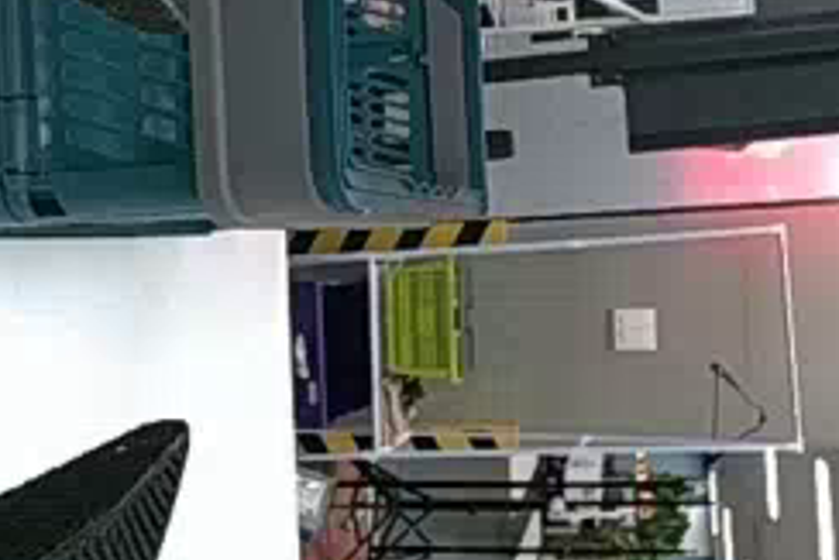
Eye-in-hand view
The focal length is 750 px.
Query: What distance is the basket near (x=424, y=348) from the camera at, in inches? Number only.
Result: 80.4
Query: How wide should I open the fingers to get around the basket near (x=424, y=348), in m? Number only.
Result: 0.213
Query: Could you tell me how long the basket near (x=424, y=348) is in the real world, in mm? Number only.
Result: 310
